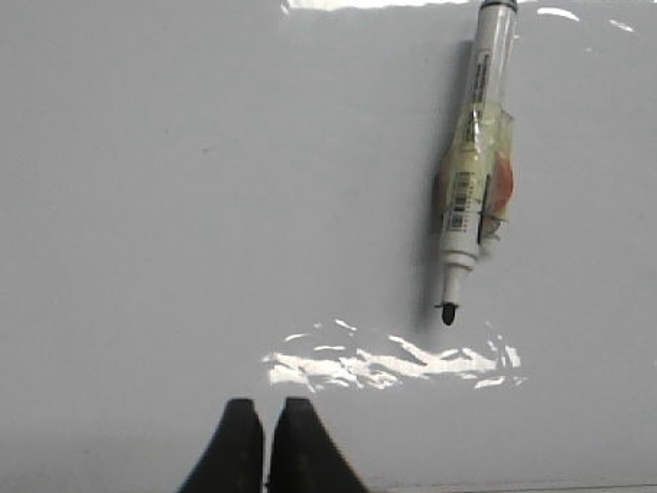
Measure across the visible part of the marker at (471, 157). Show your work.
Real size: about 2.9 cm
Edges: (443, 157), (512, 159)
Size in pixels = sqrt((512 - 443)^2 + (159 - 157)^2) = 69 px
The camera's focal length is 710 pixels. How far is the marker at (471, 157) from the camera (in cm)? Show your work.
Distance = focal length * real size / size in pixels = 710 * 2.9 / 69 = 29.8 cm
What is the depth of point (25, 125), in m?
0.289
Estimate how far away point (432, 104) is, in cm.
30.4
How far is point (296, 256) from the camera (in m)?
0.285
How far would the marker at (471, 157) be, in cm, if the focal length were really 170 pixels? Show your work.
Distance = focal length * real size / size in pixels = 170 * 2.9 / 69 = 7.1 cm
